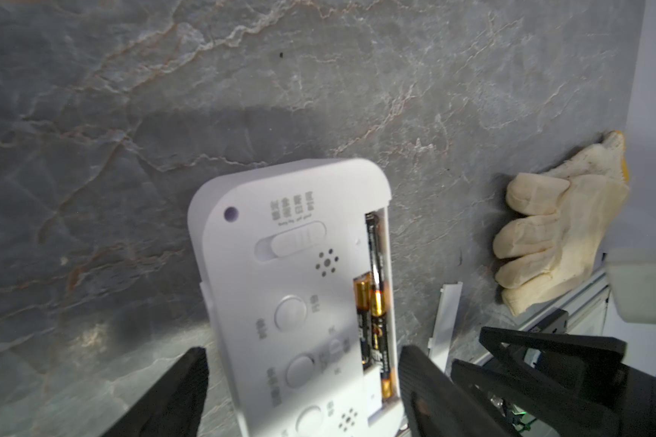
Aiming the tool tip at the battery at (363, 280) without moving forward requires 1.0 in to the right and 0.8 in up.
As shown by the wrist cam, the gripper reaches the white alarm in aim by moving up.
The horizontal offset in the image from the tool tip to the white alarm is 0.1 in to the left.
Counting only the direction the gripper points, the battery at (363, 280) is ahead of the jaw tips by 0.7 in.
